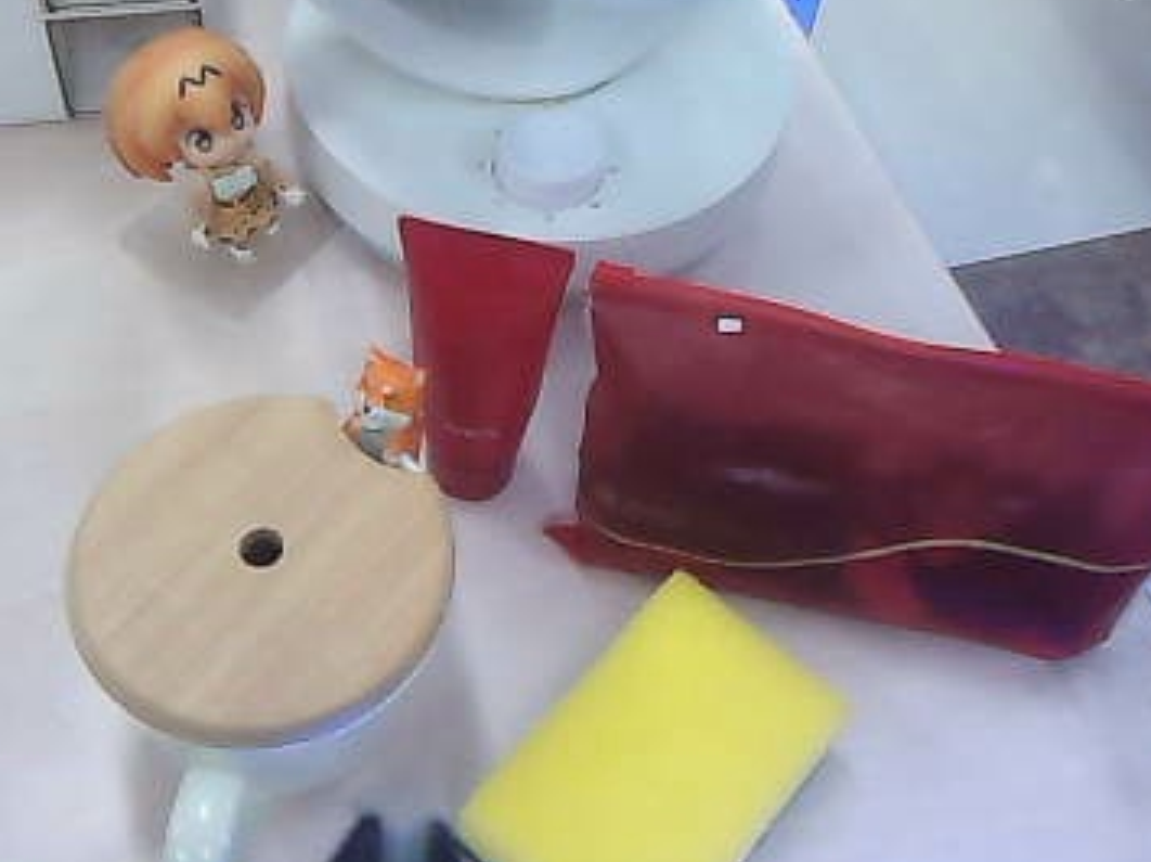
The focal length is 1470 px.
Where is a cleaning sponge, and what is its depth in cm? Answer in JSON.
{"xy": [629, 805], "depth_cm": 42.0}
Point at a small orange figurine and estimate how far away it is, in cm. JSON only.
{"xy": [186, 89], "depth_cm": 50.2}
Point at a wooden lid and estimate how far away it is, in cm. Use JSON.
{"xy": [261, 574], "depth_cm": 40.1}
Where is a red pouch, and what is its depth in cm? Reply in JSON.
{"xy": [781, 453], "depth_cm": 46.8}
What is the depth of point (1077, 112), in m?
1.815
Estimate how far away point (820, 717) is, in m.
0.444
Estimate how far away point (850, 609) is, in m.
0.486
